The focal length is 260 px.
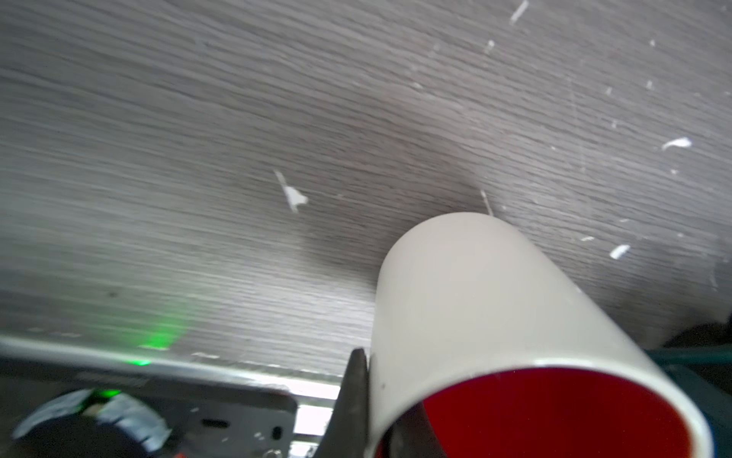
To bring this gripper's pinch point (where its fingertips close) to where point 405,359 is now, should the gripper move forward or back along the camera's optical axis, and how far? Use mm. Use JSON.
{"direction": "back", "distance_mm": 36}

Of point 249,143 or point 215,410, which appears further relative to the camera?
point 215,410

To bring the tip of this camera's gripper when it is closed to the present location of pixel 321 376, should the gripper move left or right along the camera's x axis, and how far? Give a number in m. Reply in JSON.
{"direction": "left", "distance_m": 0.032}

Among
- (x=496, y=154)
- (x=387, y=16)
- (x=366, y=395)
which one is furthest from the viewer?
(x=496, y=154)

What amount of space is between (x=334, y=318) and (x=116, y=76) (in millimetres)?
135

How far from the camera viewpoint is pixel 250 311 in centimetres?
13.4

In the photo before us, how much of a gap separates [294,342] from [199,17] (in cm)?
14.5

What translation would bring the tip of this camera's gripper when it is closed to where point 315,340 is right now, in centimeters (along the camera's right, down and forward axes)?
(-3.3, 1.4, 5.0)

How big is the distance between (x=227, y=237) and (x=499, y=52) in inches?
5.64

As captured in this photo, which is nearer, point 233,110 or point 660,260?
point 233,110

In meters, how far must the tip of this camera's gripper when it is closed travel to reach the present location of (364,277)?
0.05

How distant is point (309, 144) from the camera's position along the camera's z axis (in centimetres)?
11.1

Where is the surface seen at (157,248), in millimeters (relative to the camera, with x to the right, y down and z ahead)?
(-100, 12, 118)

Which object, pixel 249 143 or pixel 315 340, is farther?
pixel 315 340

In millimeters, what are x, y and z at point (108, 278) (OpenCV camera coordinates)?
(-125, 25, 120)

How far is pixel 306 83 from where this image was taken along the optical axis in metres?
0.10

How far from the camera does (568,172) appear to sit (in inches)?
5.09

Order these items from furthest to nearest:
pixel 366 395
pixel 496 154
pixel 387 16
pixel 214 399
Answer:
pixel 214 399 > pixel 496 154 > pixel 387 16 > pixel 366 395

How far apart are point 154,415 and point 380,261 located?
148 millimetres

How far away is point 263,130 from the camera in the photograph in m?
0.11

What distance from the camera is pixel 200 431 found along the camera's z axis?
147 mm

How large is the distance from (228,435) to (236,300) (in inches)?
3.28

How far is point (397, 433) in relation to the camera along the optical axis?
56 mm

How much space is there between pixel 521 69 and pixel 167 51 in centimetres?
14.3

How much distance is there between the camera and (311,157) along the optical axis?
113 millimetres

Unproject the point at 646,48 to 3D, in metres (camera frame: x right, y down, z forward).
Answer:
(0.124, -0.073, 0.115)

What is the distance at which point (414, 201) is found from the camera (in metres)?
0.12
